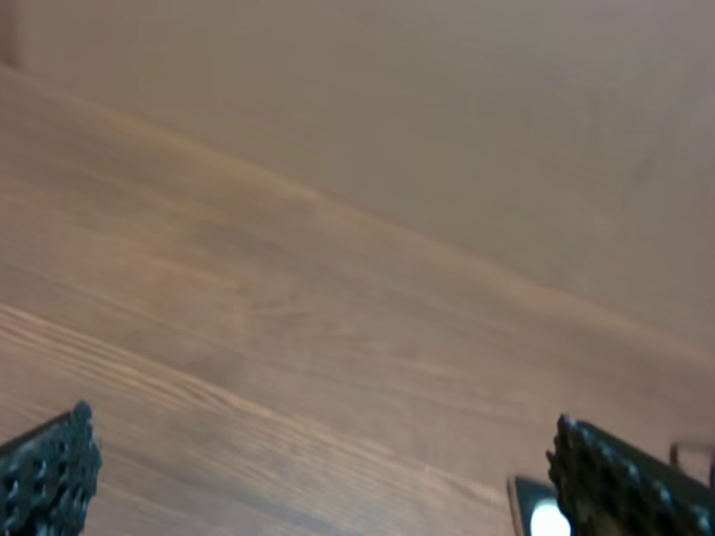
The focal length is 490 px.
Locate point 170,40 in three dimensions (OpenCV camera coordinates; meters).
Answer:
(-0.235, -0.286, 0.594)

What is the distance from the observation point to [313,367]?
41.3cm

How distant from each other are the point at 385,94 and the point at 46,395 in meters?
0.482

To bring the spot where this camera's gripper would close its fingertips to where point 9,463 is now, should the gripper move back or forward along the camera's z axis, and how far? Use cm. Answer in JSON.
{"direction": "back", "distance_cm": 2.7}

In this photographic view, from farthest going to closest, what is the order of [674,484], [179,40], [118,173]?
[179,40]
[118,173]
[674,484]

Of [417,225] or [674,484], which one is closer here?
[674,484]

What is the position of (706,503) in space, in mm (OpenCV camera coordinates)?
(45, 30, 64)

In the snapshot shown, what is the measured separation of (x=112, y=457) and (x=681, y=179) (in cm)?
67.9

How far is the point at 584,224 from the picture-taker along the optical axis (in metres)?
0.659

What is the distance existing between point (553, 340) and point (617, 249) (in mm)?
186

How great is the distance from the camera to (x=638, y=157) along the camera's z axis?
0.608m

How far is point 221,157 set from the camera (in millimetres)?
642

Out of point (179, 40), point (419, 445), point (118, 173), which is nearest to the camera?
point (419, 445)

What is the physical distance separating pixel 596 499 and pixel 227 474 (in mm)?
277

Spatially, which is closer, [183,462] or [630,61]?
[183,462]

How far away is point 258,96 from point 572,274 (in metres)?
0.496

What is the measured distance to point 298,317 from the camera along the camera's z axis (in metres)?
0.453

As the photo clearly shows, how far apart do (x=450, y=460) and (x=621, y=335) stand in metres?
0.386

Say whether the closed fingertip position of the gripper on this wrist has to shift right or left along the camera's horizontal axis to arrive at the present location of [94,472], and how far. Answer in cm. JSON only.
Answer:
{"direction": "left", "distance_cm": 4.6}

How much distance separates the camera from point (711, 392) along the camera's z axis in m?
0.620

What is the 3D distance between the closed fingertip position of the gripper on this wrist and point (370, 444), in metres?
0.296

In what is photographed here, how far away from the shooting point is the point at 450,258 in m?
0.651

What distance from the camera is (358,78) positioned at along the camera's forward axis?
0.594 m

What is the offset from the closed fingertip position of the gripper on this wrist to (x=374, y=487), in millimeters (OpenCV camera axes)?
(18, 123, 251)

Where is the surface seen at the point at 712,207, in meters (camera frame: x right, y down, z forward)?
(0.446, -0.076, 0.630)

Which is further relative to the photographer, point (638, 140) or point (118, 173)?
point (638, 140)

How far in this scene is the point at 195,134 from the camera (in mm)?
651
